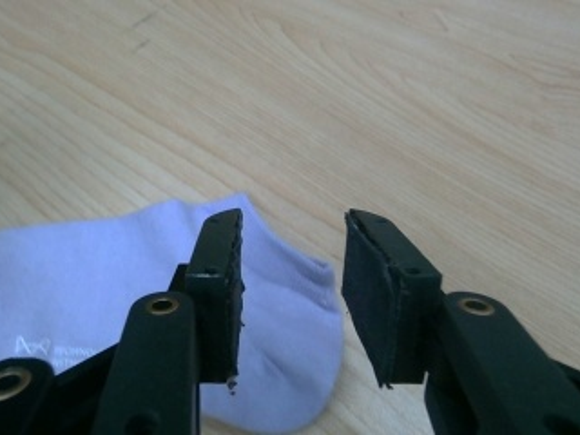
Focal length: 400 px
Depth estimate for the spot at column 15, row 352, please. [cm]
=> 14.0 cm.
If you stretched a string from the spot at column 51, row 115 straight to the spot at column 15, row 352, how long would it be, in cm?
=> 13.4 cm.
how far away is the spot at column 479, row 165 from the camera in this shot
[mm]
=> 188 mm.
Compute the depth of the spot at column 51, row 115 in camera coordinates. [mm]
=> 212 mm.
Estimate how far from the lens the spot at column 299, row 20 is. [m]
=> 0.248 m.
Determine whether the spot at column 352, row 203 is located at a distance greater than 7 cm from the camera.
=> Yes.
